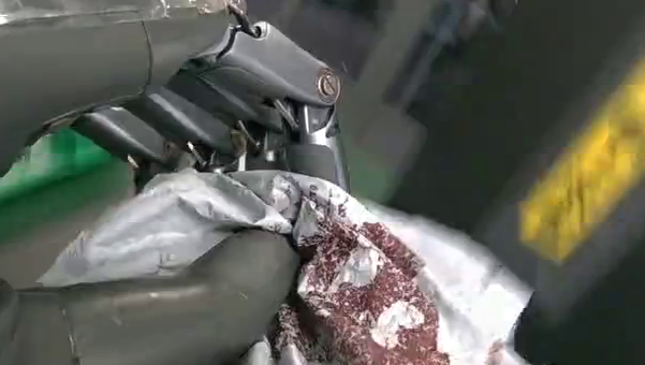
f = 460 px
dist the spot at pixel <560, 229> to the spot at pixel <627, 304>? (Unit: centimeters) -> 4.8
Tell me the distance from the camera to the spot at pixel <627, 304>. (Unit: centimeters) -> 22.2
distance from camera to the spot at pixel <431, 159>? (Unit: centimeters) -> 23.4
What's the distance to the spot at pixel <585, 100> from the camera position? (Unit: centimeters) -> 20.7
